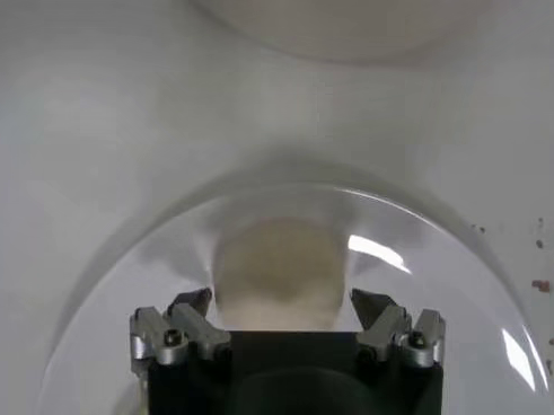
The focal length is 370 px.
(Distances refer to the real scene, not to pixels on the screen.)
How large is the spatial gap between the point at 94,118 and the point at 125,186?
0.175ft

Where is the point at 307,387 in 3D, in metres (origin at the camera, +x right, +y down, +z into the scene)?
(0.010, 0.063, 0.129)

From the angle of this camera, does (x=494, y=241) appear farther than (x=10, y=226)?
Yes

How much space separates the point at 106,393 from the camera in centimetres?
22.3

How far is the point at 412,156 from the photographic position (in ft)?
0.88

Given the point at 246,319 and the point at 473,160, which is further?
the point at 473,160

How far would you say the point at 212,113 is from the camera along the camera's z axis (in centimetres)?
26.0

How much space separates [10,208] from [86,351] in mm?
111

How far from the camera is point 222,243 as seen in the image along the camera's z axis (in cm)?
23.6

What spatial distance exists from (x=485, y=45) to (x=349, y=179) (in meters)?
0.15

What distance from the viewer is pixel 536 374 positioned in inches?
9.79

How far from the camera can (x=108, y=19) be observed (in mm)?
261

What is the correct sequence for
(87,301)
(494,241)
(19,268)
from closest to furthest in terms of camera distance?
(87,301)
(19,268)
(494,241)

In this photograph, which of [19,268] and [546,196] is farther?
[546,196]

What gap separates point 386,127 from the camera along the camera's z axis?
10.60 inches

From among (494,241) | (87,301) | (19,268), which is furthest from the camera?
(494,241)

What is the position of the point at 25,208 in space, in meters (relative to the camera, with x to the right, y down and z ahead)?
(-0.171, 0.000, 0.243)

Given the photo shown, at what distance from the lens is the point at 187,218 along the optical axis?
0.745ft

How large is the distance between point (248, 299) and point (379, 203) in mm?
104

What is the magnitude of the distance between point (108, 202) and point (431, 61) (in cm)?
25.4

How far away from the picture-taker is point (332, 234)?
0.24 m

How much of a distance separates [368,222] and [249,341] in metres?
0.12

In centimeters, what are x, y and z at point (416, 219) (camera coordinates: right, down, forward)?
(8.8, 0.7, 23.5)
